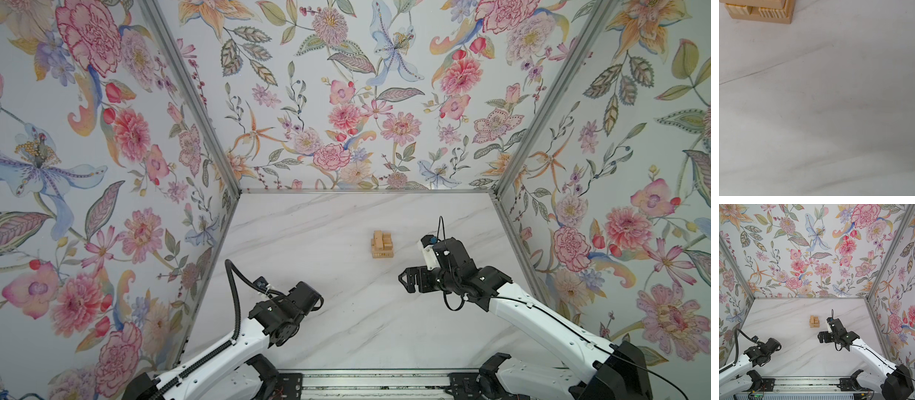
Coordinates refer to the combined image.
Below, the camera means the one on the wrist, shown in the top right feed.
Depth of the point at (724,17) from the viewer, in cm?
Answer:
25.3 cm
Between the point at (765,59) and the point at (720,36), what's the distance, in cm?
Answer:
6.8 cm
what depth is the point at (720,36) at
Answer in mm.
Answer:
248 mm
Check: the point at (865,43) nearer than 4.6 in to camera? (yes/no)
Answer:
No
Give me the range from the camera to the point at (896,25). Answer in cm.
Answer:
25.3 cm
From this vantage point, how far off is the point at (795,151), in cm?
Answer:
23.1 cm
